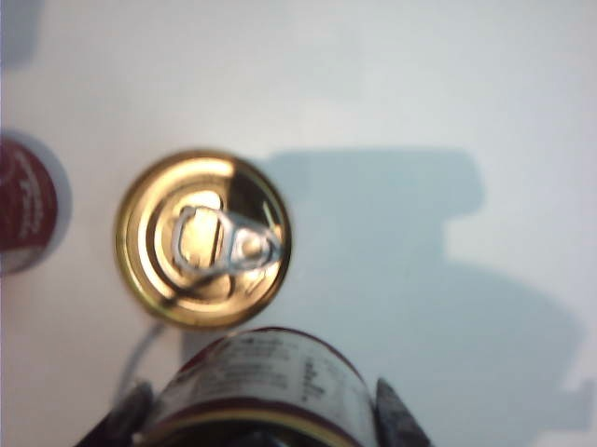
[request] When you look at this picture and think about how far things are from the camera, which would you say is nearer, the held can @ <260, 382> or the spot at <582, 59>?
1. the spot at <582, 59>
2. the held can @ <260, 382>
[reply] 2
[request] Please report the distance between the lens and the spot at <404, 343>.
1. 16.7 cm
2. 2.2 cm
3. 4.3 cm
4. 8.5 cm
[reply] 1
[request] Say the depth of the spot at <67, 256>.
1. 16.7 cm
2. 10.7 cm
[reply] 1
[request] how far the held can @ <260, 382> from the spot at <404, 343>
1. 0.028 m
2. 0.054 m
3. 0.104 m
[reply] 3
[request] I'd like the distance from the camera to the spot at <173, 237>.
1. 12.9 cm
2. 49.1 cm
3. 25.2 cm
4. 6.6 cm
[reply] 1
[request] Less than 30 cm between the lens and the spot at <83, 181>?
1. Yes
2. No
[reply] 1
